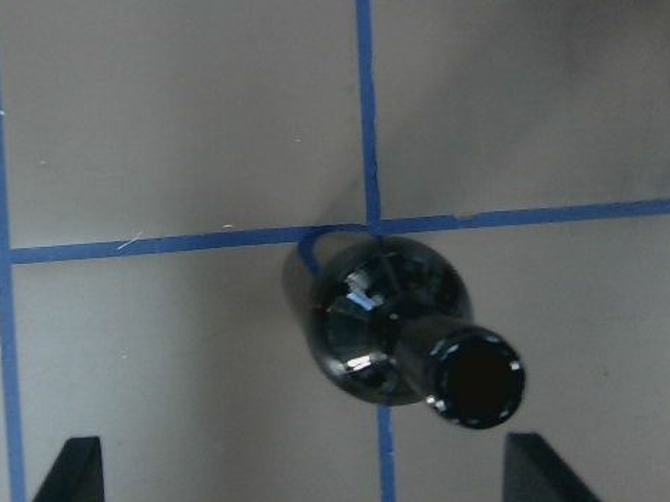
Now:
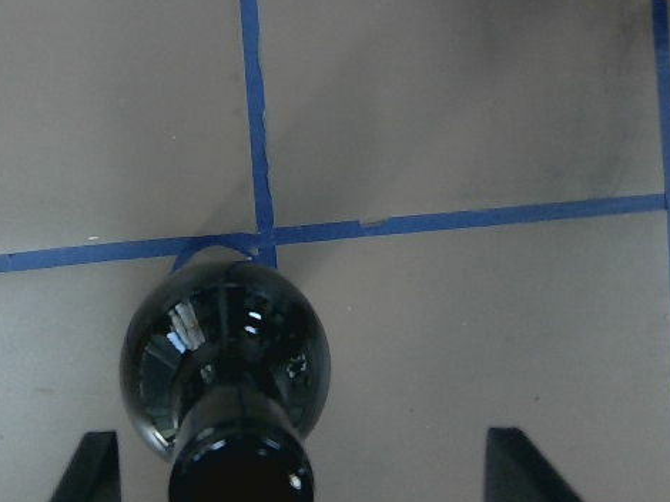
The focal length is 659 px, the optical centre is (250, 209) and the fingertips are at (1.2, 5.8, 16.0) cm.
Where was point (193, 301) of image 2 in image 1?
[364, 269]
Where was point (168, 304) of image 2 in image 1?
[343, 273]
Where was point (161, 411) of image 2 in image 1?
[357, 347]
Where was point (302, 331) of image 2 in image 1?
[455, 292]
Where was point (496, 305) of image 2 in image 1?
[572, 290]
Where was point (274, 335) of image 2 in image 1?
[434, 289]
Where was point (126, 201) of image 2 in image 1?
[256, 195]
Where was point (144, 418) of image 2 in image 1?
[330, 356]
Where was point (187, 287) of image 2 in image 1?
[356, 259]
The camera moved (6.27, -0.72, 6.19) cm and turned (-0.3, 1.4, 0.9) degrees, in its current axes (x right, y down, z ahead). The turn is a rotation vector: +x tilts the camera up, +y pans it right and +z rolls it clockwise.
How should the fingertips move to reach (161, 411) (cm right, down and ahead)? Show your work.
In image 1: (357, 347)
Lens distortion: small
With the camera's turn undone = (357, 347) rotated by (0.3, -1.4, -0.9) degrees = (343, 341)
Shift in x = 343 - 161 = 182 px
Pixels from centre = 343 - 250 = 93 px
Depth = (focal length * move right - pixels from centre * move ahead) / shift = (659 * 6.27 - 93 * 6.19) / 182 = (4131.93 - 575.67) / 182 = 3556.26 / 182 = 19.5 cm
Right of the camera = (x - centre x) * depth / focal length = (161 - 250) * 19.5 / 659 = -2.6 cm
Down from the camera = (y - centre y) * depth / focal length = (411 - 209) * 19.5 / 659 = 6.0 cm
Offset = (right, down, depth) - fingertips = (-2.6, 6.0, 19.5) - (1.2, 5.8, 16.0) = (-3.8, 0.2, 3.5) cm
Is that point where the fingertips would close? no
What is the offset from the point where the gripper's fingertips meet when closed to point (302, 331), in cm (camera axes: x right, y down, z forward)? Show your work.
In image 1: (455, 292)
Lens distortion: small
With the camera's turn undone = (455, 292) rotated by (0.3, -1.4, -0.9) degrees = (439, 285)
Shift in x = 439 - 302 = 137 px
Pixels from centre = 439 - 250 = 189 px
Depth = (focal length * move right - pixels from centre * move ahead) / shift = (659 * 6.27 - 189 * 6.19) / 137 = (4131.93 - 1169.91) / 137 = 2962.02 / 137 = 21.6 cm
Right of the camera = (x - centre x) * depth / focal length = (302 - 250) * 21.6 / 659 = 1.7 cm
Down from the camera = (y - centre y) * depth / focal length = (331 - 209) * 21.6 / 659 = 4.0 cm
Offset = (right, down, depth) - fingertips = (1.7, 4.0, 21.6) - (1.2, 5.8, 16.0) = (0.5, -1.8, 5.6) cm
Is that point where the fingertips would close? no
